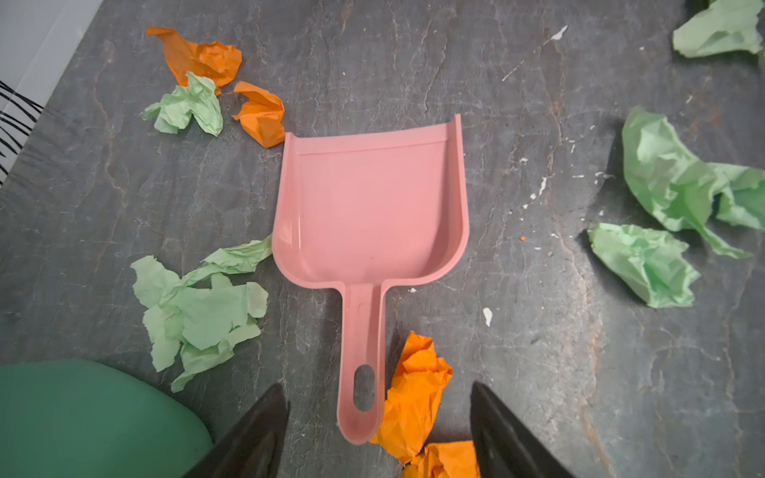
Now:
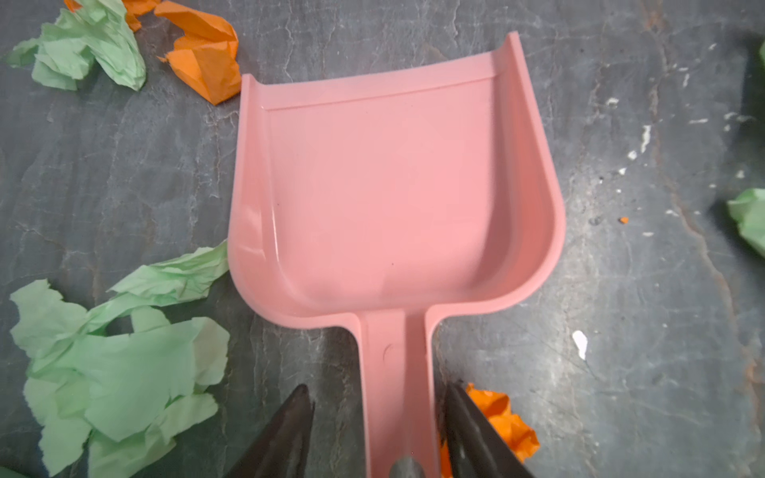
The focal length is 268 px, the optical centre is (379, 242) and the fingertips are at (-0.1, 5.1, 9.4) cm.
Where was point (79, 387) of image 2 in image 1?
[178, 319]
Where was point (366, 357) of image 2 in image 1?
[347, 307]
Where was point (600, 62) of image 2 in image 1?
[518, 133]
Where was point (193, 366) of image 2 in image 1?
[247, 308]
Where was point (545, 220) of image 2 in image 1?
[459, 231]
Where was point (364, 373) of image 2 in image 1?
[344, 317]
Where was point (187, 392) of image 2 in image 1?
[243, 323]
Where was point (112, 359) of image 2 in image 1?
[199, 303]
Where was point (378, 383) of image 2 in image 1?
[352, 324]
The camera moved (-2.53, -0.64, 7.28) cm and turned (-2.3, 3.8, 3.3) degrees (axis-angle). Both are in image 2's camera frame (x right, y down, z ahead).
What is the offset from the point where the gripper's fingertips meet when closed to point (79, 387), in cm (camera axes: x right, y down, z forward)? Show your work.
Same point in image 1: (178, 319)
Lens distortion: small
With the camera's turn undone = (178, 319) rotated by (2.3, -3.8, -3.3) degrees = (156, 324)
Parallax in x = 156 - 79 = 77 px
Pixels from centre = 156 - 379 = -223 px
Depth = (focal length * move right - pixels from centre * move ahead) / parallax = (268 * (-2.53) - (-223) * 7.28) / 77 = (-678.04 - (-1623.44)) / 77 = 945.4 / 77 = 12.3 cm
Right of the camera ~ -13.8 cm
Down from the camera ~ 6.3 cm
From the fingertips = (right, down, depth) - fingertips = (-13.8, 6.3, 12.3) - (-0.1, 5.1, 9.4) = (-13.7, 1.2, 2.9) cm
Would the fingertips close on that exact spot? no
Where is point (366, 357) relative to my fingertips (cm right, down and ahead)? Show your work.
Same point in image 1: (347, 307)
Lens distortion: small
With the camera's turn undone = (347, 307) rotated by (2.3, -3.8, -3.3) degrees = (333, 299)
Parallax in y = 299 - 357 = -58 px
Pixels from centre = 299 - 242 = 57 px
Depth = (focal length * move down - pixels from centre * move ahead) / parallax = (268 * (-0.64) - 57 * 7.28) / (-58) = (-171.52 - 414.96) / (-58) = -586.48 / (-58) = 10.1 cm
Right of the camera ~ -0.5 cm
Down from the camera ~ 4.0 cm
From the fingertips = (right, down, depth) - fingertips = (-0.5, 4.0, 10.1) - (-0.1, 5.1, 9.4) = (-0.4, -1.1, 0.7) cm
Would the fingertips close on that exact spot? maybe
